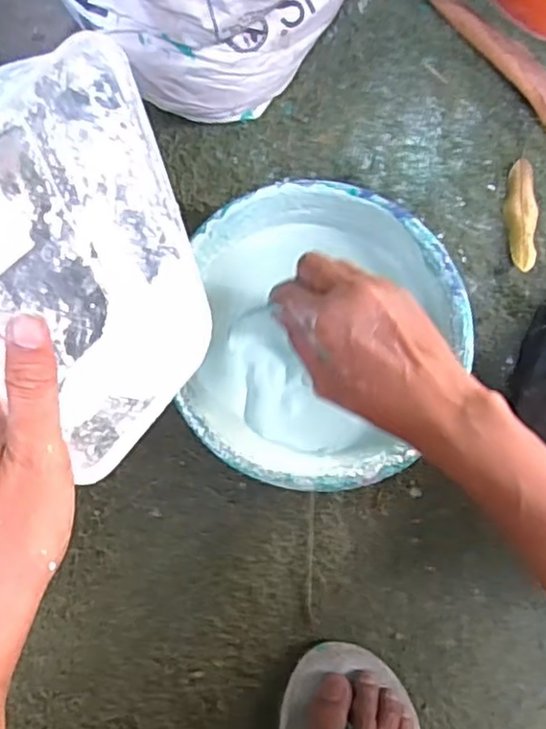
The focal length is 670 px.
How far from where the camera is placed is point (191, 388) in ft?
1.437

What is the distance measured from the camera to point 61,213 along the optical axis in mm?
305

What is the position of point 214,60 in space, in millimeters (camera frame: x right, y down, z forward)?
(-38, -196, 438)

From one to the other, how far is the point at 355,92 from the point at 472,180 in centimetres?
11.4

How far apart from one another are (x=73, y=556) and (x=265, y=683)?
0.528ft

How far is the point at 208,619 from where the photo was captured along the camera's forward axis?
47.2 cm

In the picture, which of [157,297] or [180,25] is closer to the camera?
[157,297]

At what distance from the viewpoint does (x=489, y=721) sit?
0.487m

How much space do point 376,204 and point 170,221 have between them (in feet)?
0.583

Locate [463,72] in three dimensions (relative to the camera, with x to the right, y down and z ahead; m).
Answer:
(0.152, -0.232, 0.534)

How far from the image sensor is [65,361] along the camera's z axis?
326 millimetres

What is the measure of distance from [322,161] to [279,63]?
0.076 metres

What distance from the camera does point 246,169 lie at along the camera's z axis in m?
0.509

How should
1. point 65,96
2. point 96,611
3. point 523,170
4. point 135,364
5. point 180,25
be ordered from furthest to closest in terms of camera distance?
1. point 523,170
2. point 96,611
3. point 180,25
4. point 135,364
5. point 65,96

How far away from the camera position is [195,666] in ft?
1.551

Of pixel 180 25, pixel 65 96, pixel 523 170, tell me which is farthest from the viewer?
pixel 523 170

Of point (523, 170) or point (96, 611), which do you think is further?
point (523, 170)

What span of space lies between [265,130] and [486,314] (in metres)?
0.220

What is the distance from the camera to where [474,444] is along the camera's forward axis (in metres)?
0.332

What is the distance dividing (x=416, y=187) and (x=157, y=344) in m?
0.274

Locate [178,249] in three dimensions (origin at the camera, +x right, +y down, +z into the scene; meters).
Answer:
(-0.046, -0.056, 0.333)

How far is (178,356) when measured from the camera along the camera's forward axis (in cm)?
35.5

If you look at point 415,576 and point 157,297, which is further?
point 415,576
